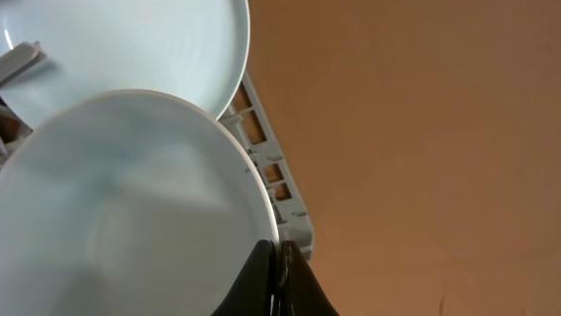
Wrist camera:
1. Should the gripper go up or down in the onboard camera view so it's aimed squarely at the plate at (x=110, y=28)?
Needs to go up.
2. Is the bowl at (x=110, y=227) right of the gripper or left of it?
For the bowl at (x=110, y=227), it's left.
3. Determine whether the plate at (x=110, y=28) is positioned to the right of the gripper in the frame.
no
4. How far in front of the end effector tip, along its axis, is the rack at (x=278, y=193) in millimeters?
Roughly 334mm.
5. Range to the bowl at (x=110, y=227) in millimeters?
The depth is 148mm.
